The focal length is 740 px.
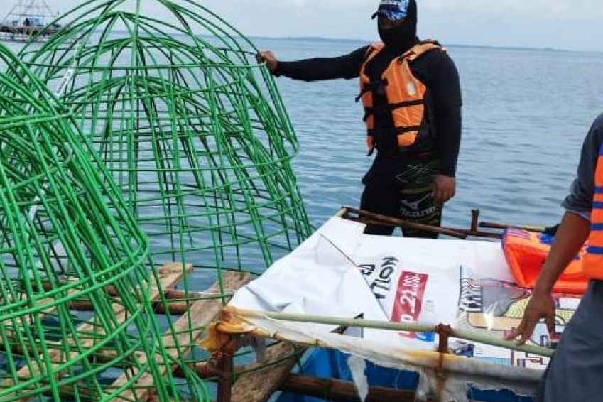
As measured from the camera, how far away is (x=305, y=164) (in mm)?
16525

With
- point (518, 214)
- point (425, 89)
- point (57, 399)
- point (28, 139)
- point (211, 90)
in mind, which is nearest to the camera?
point (57, 399)

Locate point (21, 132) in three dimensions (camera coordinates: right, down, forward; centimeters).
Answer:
(-103, -25, 271)

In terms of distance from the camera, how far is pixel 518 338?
9.96 ft

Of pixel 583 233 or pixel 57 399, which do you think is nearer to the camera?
pixel 57 399

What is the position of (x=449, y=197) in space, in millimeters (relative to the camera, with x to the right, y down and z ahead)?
(990, -21, 4997)

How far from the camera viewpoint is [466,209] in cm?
1369

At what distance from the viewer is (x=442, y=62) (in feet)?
16.1

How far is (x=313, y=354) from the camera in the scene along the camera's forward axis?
4881 millimetres

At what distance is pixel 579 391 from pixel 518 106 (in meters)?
30.6

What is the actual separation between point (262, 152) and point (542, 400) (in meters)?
2.32

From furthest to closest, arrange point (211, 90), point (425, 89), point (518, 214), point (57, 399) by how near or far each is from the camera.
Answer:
point (518, 214)
point (425, 89)
point (211, 90)
point (57, 399)

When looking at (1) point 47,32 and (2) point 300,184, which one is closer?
(1) point 47,32

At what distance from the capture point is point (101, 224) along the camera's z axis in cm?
253

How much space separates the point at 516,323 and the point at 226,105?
63.7 feet

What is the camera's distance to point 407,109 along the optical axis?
16.0 ft

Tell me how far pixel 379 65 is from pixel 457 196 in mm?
9883

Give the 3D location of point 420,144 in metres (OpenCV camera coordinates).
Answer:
(0.79, -0.37, 4.96)

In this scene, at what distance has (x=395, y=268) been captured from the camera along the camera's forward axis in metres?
3.97

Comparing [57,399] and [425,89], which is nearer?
[57,399]

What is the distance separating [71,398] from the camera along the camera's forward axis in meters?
4.75

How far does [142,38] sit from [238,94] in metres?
0.61

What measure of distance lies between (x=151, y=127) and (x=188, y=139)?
20 cm
